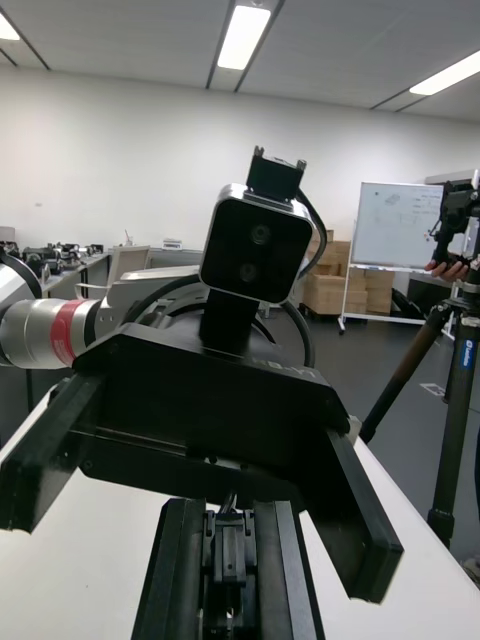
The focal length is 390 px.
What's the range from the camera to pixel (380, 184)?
432 centimeters
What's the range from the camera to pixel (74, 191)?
488 centimeters
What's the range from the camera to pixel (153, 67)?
439 centimeters
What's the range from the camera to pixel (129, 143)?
485 centimeters
